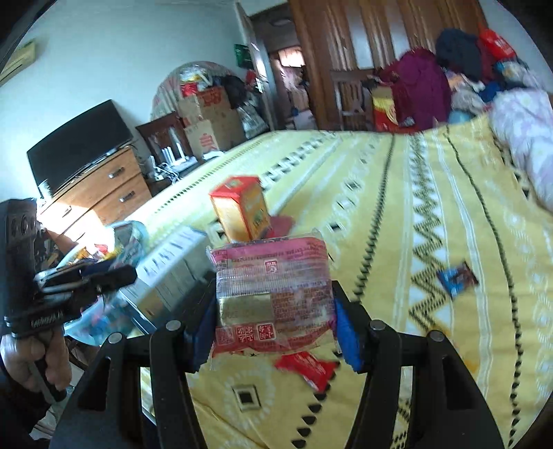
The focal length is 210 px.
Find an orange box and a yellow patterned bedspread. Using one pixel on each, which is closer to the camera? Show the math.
Orange box: at (238, 200), depth ≈ 36.5 cm
Yellow patterned bedspread: at (400, 208), depth ≈ 47.4 cm
Depths: 36.5 < 47.4
Closer to the camera: orange box
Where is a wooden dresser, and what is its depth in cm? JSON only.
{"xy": [112, 190], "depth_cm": 103.1}
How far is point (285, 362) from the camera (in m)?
0.25
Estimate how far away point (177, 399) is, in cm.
4.0
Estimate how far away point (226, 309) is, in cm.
9.4
